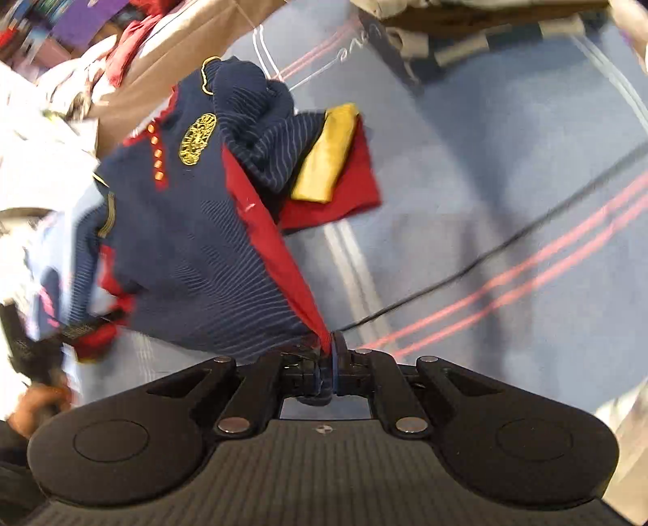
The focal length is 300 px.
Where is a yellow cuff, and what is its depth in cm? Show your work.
Location: (322, 165)
Edges: (312, 147), (346, 160)
Size in the image = √((346 − 312)² + (160 − 147)²) = 36 px
Physical size ≈ 3.5 cm
Distance from the camera = focal length × physical size ÷ size in the image = 300 × 3.5 ÷ 36 = 29.2 cm
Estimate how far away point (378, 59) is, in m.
0.283
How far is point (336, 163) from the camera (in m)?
0.275
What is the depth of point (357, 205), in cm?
27.8
